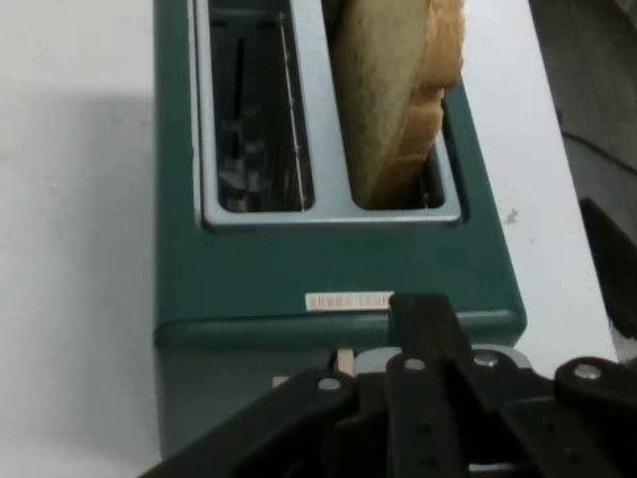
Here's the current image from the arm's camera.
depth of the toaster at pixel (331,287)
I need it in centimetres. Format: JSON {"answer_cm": 26.1}
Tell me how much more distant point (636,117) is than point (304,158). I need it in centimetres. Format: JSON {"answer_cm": 100.3}
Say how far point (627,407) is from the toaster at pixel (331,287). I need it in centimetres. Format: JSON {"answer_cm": 13.2}
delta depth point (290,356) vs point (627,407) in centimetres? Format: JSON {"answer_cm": 12.3}
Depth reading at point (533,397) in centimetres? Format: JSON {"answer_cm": 13.7}
